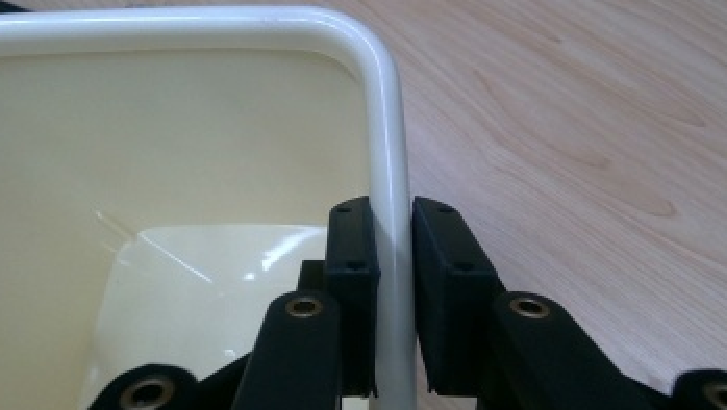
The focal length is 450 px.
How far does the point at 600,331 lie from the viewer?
227mm

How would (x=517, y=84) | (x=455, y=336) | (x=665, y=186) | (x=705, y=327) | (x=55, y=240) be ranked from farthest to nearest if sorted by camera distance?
(x=517, y=84), (x=665, y=186), (x=705, y=327), (x=55, y=240), (x=455, y=336)

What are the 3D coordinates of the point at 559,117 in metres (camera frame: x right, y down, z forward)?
(0.119, -0.053, 0.281)

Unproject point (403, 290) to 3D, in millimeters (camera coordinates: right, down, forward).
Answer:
(8, 17, 90)

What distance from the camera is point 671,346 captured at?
0.223 m

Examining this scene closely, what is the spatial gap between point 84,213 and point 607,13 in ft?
1.129

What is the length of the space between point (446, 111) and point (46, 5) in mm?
311

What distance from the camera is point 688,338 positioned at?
0.738 ft

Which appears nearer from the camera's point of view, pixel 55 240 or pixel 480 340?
pixel 480 340

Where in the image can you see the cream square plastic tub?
[115, 155]

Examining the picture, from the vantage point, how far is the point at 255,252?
0.795 feet

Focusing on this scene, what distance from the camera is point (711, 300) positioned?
0.232 metres

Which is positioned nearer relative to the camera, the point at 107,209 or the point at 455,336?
the point at 455,336

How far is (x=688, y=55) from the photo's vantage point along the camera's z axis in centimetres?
29.9

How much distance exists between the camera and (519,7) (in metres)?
0.319

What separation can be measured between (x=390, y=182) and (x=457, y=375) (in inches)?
1.61

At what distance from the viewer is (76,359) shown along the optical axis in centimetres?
21.8

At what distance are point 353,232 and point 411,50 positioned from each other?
0.245 metres
